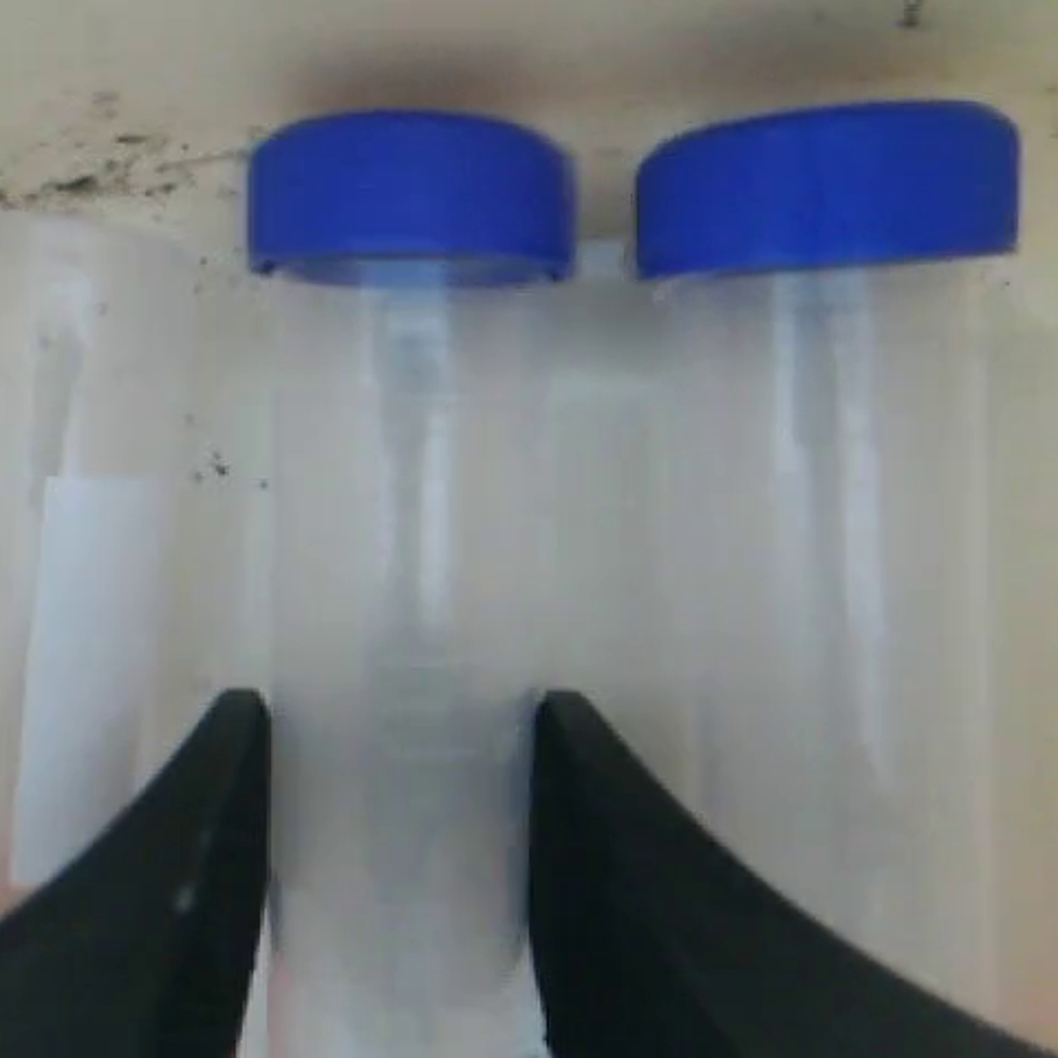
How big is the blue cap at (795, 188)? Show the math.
Actual span: about 3.1 cm
Opposite edges: (637, 199), (1018, 173)
Apparent span = sqrt((1018 - 637)^2 + (199 - 173)^2) = 382 px
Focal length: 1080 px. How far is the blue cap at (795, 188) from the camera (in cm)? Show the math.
Depth = focal length * actual span / apparent span = 1080 * 3.1 / 382 = 8.8 cm
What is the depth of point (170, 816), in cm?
8.8
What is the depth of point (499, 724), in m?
0.111
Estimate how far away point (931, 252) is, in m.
0.090
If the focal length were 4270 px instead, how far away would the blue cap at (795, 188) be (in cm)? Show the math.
Depth = focal length * actual span / apparent span = 4270 * 3.1 / 382 = 34.7 cm
